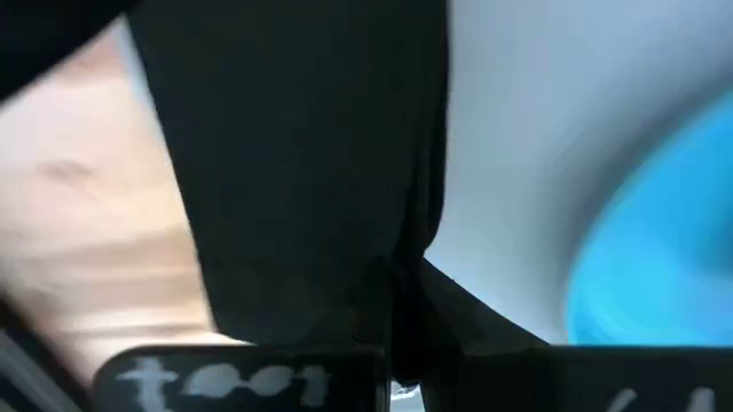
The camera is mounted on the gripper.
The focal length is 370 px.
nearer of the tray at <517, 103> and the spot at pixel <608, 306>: the tray at <517, 103>
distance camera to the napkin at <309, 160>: 20.5 cm
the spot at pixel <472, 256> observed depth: 24.0 cm
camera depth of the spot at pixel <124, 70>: 18.6 cm
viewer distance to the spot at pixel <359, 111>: 19.0 cm
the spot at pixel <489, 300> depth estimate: 25.9 cm
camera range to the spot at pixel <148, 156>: 21.2 cm
